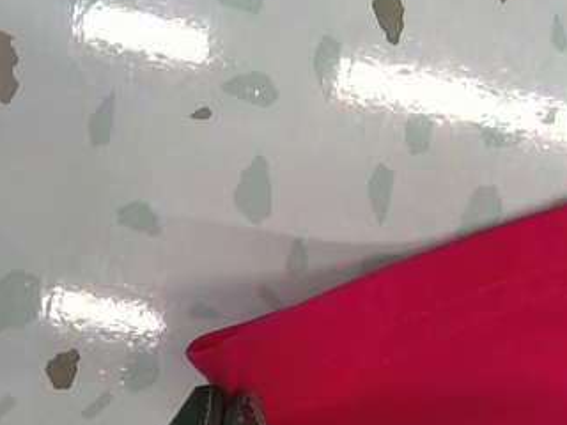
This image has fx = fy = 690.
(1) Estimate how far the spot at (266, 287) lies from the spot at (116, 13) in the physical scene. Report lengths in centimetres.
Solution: Approximately 8 centimetres.
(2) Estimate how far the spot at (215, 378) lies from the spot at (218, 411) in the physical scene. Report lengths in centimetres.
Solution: Approximately 5 centimetres.
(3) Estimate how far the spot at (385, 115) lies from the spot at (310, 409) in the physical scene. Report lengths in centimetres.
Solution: Approximately 8 centimetres.
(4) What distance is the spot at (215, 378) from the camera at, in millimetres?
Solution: Roughly 171 millimetres.
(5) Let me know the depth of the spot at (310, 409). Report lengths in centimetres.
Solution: 18 centimetres or so.
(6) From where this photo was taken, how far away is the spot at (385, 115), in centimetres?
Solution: I'd say 18 centimetres.
